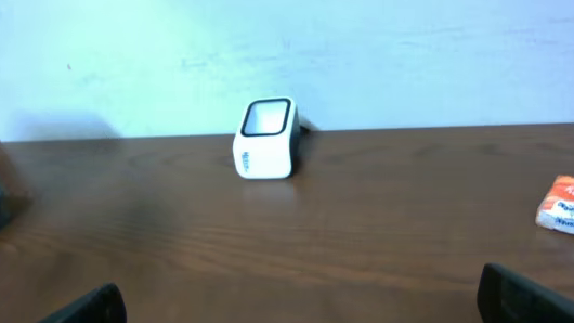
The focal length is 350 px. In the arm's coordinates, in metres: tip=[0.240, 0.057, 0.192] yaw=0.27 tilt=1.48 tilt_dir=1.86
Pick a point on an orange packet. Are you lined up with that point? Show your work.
Orange packet: at (573, 208)
Spot straight below the gripper: below the picture
Offset right in the picture ≈ 0.257 m
Offset up in the picture ≈ 0.219 m
Picture right, in the arm's axes = (cos(yaw), sin(yaw)) = (cos(0.27), sin(0.27)) = (0.964, 0.267)
Picture up, in the arm's axes = (-sin(yaw), cos(yaw)) = (-0.267, 0.964)
Move = offset right × picture right + offset up × picture up = 0.257 × (0.964, 0.267) + 0.219 × (-0.267, 0.964) = (0.189, 0.280) m
Goal = tip + move = (0.240, 0.057) + (0.189, 0.280) = (0.429, 0.337) m
Distance to move = √(0.189² + 0.280²) = 0.338 m
Lined up (within 0.02 m)? 0.338 ≥ 0.02, so no
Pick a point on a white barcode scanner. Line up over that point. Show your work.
White barcode scanner: at (265, 141)
Spot straight below the gripper: below the picture
Offset right in the picture ≈ -0.058 m
Offset up in the picture ≈ 0.403 m
Picture right, in the arm's axes = (cos(yaw), sin(yaw)) = (cos(0.27), sin(0.27)) = (0.964, 0.267)
Picture up, in the arm's axes = (-sin(yaw), cos(yaw)) = (-0.267, 0.964)
Move = offset right × picture right + offset up × picture up = -0.058 × (0.964, 0.267) + 0.403 × (-0.267, 0.964) = (-0.164, 0.373) m
Goal = tip + move = (0.240, 0.057) + (-0.164, 0.373) = (0.076, 0.430) m
Distance to move = √((-0.164)² + 0.373²) = 0.407 m
Lined up to begin with (within 0.02 m)? 0.407 ≥ 0.02, so no
